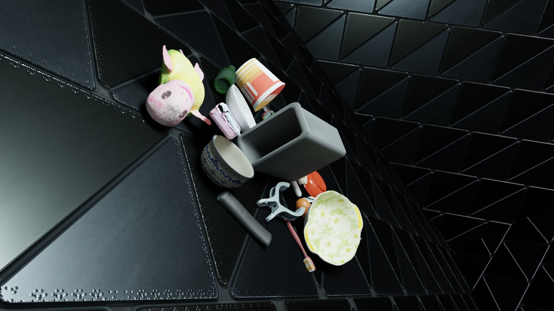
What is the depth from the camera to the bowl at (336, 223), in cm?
103.9
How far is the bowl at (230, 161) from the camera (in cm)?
80.8
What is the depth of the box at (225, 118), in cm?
88.9
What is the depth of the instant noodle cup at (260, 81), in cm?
122.6
